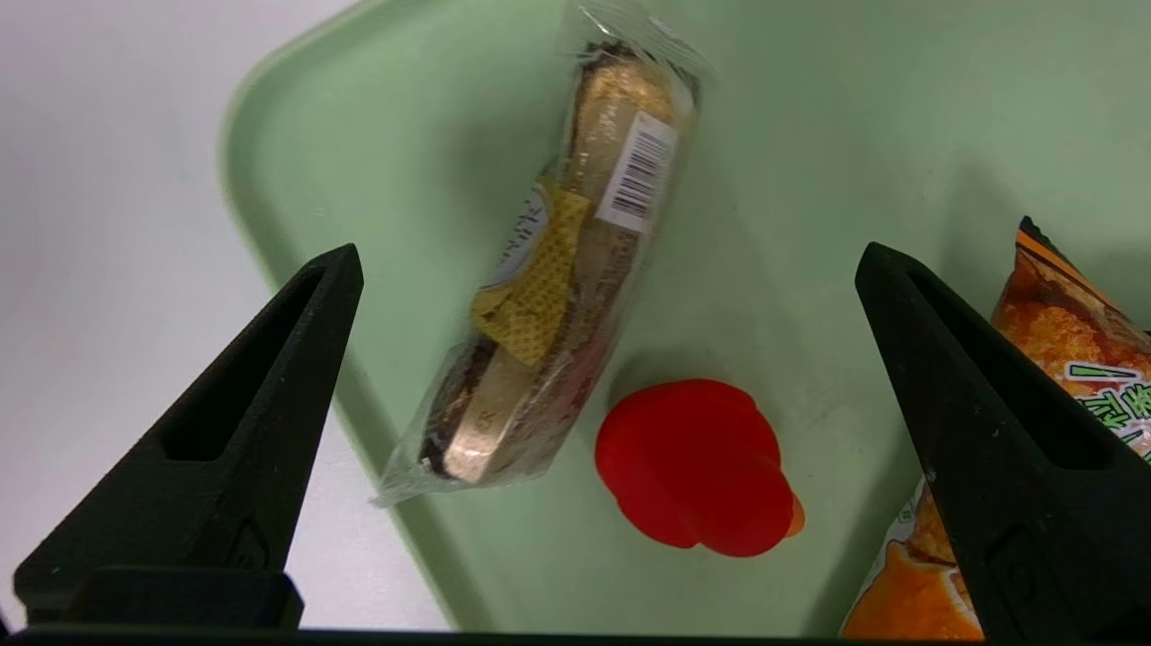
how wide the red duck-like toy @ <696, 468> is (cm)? Approximately 4.4 cm
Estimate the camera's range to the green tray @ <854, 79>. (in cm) Approximately 17.8 cm
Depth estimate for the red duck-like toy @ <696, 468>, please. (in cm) Approximately 15.8 cm
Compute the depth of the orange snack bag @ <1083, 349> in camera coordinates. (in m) Approximately 0.133 m
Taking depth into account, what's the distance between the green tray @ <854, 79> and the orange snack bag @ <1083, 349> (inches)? Approximately 3.5 in
